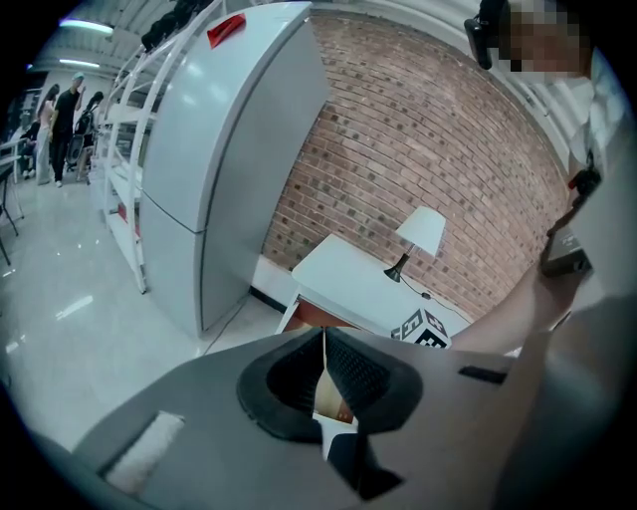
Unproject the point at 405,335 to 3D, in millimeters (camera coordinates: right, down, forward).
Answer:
(143, 140, 216)

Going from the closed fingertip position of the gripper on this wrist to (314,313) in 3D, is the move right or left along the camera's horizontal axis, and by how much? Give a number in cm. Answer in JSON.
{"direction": "left", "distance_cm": 3.2}

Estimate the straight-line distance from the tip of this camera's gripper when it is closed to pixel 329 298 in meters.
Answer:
0.266

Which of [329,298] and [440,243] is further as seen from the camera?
[440,243]

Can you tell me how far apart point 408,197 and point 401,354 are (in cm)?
94.1

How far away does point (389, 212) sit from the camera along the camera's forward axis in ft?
2.724

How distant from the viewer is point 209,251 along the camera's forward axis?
1.697 ft

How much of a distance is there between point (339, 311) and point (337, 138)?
2.999 ft

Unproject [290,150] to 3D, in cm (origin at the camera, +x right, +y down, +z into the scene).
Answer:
(-15.9, -52.7, 68.2)

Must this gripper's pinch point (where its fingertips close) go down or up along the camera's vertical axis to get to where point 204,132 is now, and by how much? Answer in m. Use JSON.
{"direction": "up", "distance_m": 0.397}

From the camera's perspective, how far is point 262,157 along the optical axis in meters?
0.529

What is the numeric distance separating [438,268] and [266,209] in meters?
1.148

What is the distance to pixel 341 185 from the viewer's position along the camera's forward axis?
844 mm

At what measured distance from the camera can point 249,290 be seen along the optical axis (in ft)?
3.761

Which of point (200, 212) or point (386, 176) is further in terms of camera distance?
point (386, 176)

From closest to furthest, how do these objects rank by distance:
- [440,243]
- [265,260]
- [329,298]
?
[329,298] < [440,243] < [265,260]

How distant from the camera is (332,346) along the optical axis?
9.3cm

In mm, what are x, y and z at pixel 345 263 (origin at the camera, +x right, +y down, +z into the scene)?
(103, 45, 612)

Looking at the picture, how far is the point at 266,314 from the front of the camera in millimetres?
1070

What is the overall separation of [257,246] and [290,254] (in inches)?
9.18

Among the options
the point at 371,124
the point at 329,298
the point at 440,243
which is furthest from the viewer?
the point at 440,243

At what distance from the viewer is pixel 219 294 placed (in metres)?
0.722

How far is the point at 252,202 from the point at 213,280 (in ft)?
1.356

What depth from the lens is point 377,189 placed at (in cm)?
80.8

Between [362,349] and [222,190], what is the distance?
0.573m

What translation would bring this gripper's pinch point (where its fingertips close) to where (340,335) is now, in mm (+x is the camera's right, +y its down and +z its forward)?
(5, 1, -19)

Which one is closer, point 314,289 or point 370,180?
point 314,289
